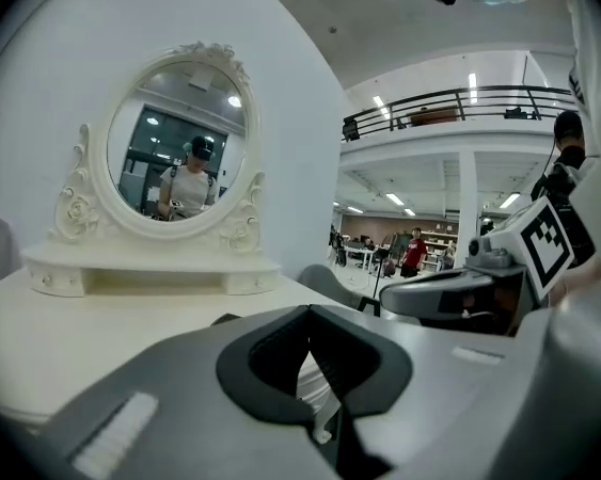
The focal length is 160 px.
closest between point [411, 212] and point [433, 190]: point [433, 190]
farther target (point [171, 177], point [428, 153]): point [428, 153]
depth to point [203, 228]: 0.460 m
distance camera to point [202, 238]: 0.473 m
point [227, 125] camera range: 0.484 m
